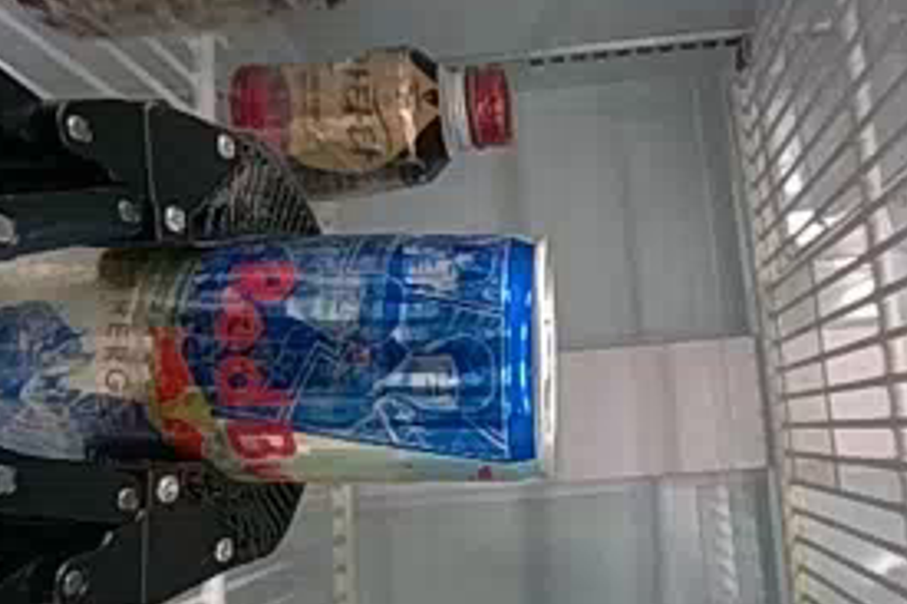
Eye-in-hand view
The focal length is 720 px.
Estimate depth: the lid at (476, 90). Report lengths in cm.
33.6 cm
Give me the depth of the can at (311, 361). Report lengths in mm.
136 mm
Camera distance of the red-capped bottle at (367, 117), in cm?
32.4 cm
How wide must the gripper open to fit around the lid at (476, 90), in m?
0.033 m
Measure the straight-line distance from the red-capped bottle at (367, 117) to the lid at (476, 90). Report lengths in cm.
5.2 cm
